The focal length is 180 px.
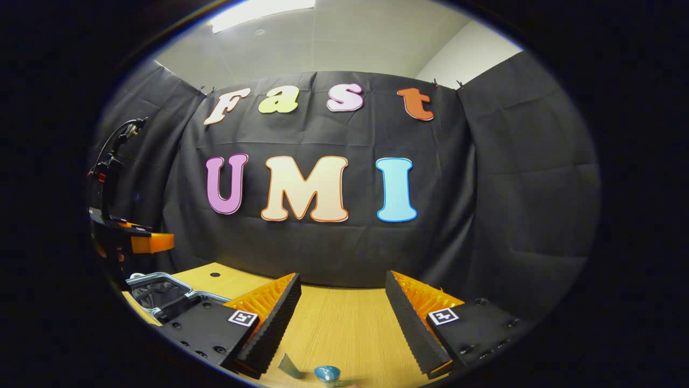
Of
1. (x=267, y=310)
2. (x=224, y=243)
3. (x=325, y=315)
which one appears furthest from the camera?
(x=224, y=243)

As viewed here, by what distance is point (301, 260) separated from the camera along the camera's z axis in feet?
2.183

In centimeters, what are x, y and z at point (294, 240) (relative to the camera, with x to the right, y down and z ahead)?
(-20.6, 19.5, 66.9)

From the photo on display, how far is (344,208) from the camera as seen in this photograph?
0.687 meters

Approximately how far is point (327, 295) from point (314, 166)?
2.018ft

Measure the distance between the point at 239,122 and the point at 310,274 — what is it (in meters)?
0.942

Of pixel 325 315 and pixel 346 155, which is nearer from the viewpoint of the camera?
pixel 325 315

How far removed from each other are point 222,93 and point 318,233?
4.189ft

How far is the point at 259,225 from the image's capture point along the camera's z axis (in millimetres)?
667

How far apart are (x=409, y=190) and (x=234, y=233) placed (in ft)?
2.645

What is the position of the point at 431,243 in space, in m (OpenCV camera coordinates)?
(0.391, 0.228, 0.687)

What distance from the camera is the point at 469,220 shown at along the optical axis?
69.7cm

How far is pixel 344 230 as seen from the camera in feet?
2.215

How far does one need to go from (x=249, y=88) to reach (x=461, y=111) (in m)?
1.335

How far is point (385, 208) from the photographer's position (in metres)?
0.690

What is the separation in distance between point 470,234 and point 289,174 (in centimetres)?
92.3

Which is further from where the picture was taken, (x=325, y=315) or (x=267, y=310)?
(x=325, y=315)

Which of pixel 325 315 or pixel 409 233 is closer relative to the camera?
pixel 325 315

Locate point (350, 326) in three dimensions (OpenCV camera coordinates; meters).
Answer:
(0.017, 0.459, 0.404)

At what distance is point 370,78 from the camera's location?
2.603ft

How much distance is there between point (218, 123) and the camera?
0.715 metres

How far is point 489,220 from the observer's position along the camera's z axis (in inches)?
23.37

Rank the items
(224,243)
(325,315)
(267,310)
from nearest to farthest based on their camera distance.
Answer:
(267,310)
(325,315)
(224,243)
